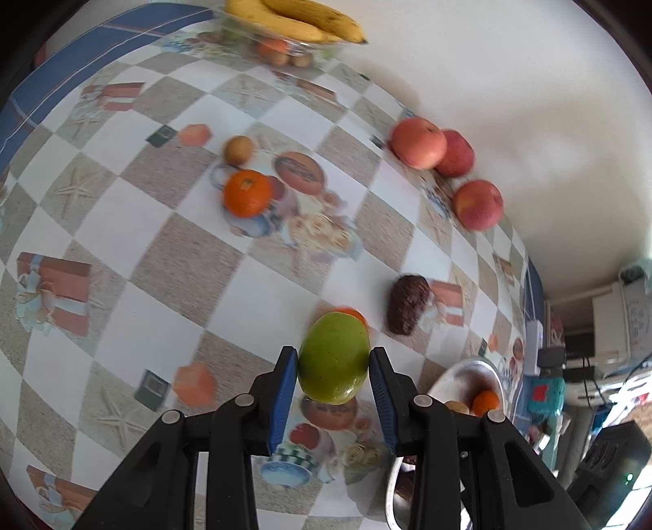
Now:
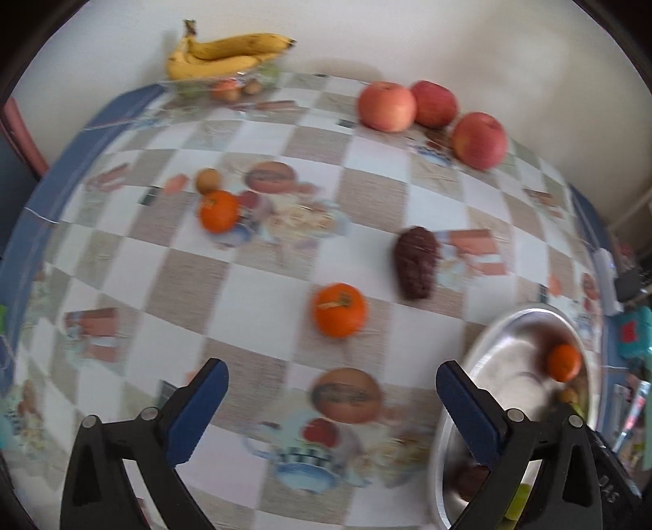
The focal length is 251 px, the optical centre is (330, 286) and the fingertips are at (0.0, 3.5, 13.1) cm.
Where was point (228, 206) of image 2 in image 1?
[263, 193]
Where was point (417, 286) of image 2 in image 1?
[405, 325]
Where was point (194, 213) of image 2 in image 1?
[213, 182]
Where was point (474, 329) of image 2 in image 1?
[432, 367]
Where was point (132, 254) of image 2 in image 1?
[125, 202]
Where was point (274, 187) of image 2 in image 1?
[302, 185]
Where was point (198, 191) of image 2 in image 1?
[223, 157]
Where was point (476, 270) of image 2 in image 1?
[443, 317]
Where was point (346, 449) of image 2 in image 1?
[322, 451]
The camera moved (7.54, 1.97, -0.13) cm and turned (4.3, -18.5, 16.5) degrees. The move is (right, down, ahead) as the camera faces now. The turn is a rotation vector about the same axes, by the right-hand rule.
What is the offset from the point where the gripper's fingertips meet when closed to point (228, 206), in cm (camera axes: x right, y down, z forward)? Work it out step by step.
Match in image 1: (263, 193)
Lens distortion: small
With the camera's turn undone = (263, 193) rotated by (-4.3, 18.5, -16.5) degrees = (326, 227)
Disparity in x = 326 − 228 = 98 px
Pixels from centre = 326 − 330 = -4 px
Depth = (focal length × move right − pixels from centre × move ahead) ÷ disparity = (251 × 7.54 − (-4) × (-0.13)) ÷ 98 = (1892.54 − 0.52) ÷ 98 = 1892.02 ÷ 98 = 19.3 cm
Right of the camera ≈ -8.6 cm
Down from the camera ≈ -6.8 cm
Offset = (right, down, depth) − fingertips = (-8.6, -6.8, 19.3) − (0.0, 3.5, 13.1) = (-8.6, -10.3, 6.2) cm
Between the fingers? no
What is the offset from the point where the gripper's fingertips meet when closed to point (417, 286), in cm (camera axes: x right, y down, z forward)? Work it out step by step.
Match in image 1: (405, 325)
Lens distortion: small
With the camera's turn undone = (405, 325) rotated by (-4.3, 18.5, -16.5) degrees = (521, 313)
Disparity in x = 521 − 417 = 104 px
Pixels from centre = 521 − 330 = 191 px
Depth = (focal length × move right − pixels from centre × move ahead) ÷ disparity = (251 × 7.54 − 191 × (-0.13)) ÷ 104 = (1892.54 − (-24.83)) ÷ 104 = 1917.37 ÷ 104 = 18.4 cm
Right of the camera ≈ 6.7 cm
Down from the camera ≈ 0.0 cm
Offset = (right, down, depth) − fingertips = (6.7, 0.0, 18.4) − (0.0, 3.5, 13.1) = (6.7, -3.5, 5.3) cm
Between the fingers? no
